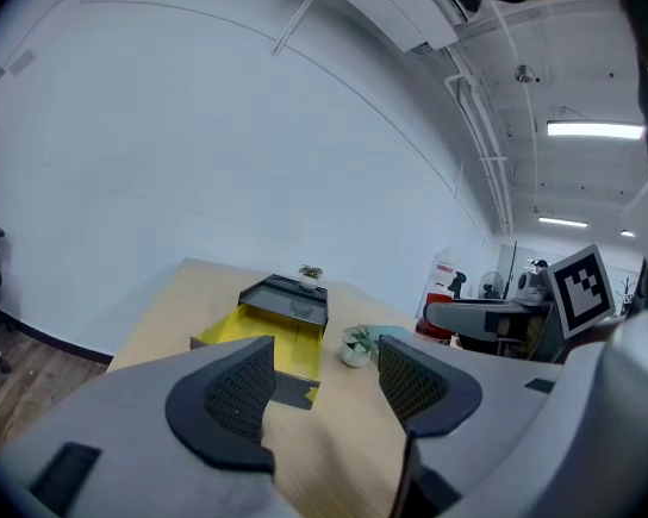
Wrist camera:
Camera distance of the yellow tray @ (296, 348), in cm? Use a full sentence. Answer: The distance from the camera to the yellow tray @ (296, 348) comes out to 36.9cm.
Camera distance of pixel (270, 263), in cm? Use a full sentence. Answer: The distance from the camera to pixel (270, 263) comes out to 101.8cm.
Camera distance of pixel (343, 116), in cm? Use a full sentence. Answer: The distance from the camera to pixel (343, 116) comes out to 102.4cm.
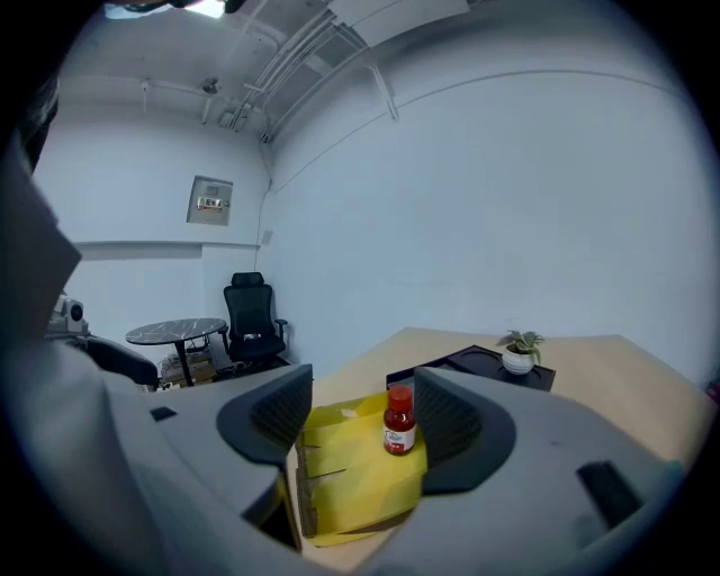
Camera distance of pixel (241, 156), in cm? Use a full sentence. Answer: The distance from the camera to pixel (241, 156) comes out to 163.5cm.
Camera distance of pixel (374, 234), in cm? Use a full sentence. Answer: The distance from the camera to pixel (374, 234) comes out to 100.3cm.
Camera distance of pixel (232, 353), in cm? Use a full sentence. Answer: The distance from the camera to pixel (232, 353) comes out to 122.5cm.
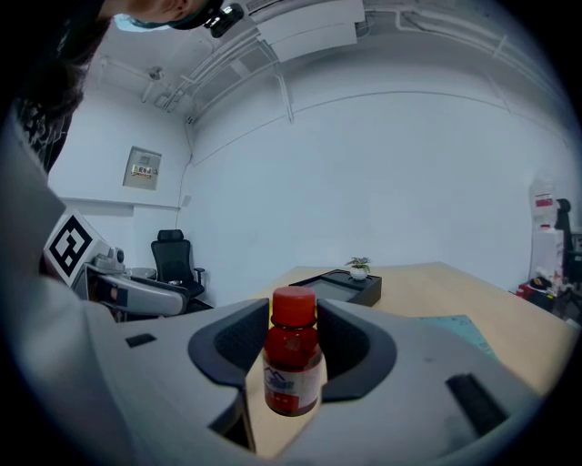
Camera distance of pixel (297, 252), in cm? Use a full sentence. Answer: The distance from the camera to pixel (297, 252) comes out to 107.8cm.
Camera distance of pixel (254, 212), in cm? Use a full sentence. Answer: The distance from the camera to pixel (254, 212) comes out to 125.6cm.
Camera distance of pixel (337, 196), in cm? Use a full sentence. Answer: The distance from the camera to pixel (337, 196) comes out to 94.5cm.
